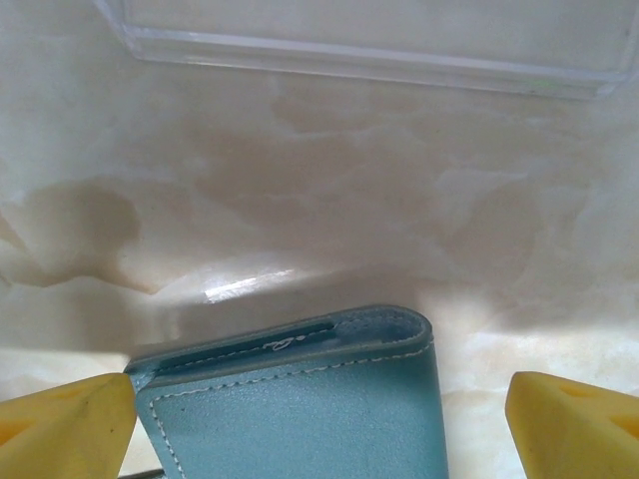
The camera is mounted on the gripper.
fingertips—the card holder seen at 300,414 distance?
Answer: 8 mm
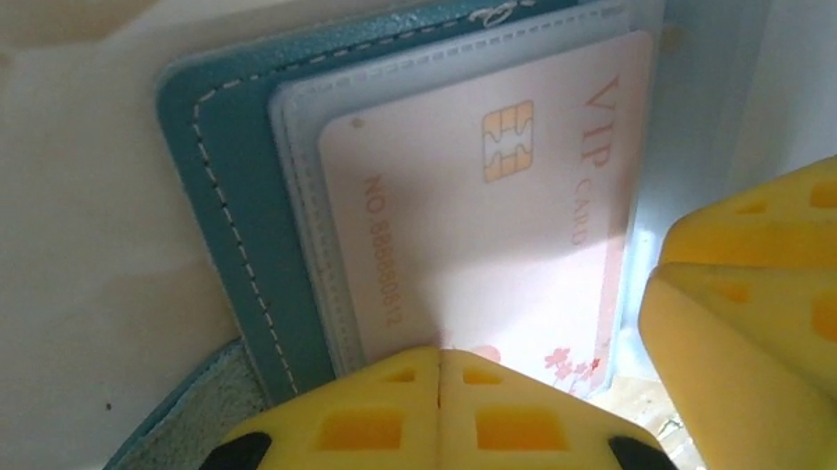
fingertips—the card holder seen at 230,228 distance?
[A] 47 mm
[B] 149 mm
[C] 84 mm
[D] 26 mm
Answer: [A]
